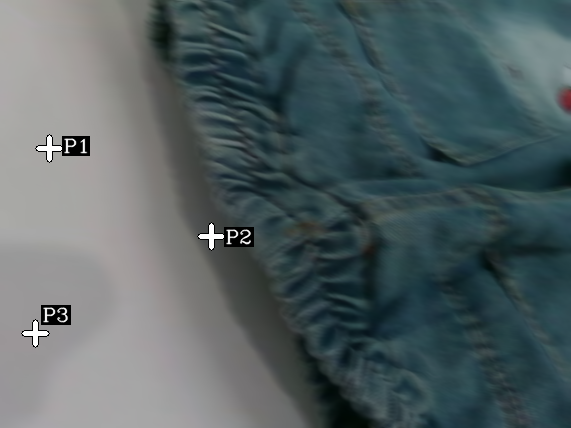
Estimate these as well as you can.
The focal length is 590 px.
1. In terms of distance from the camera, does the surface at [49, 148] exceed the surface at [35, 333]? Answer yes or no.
yes
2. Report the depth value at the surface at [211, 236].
22.3 centimetres
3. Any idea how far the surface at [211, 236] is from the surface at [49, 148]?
6.5 centimetres
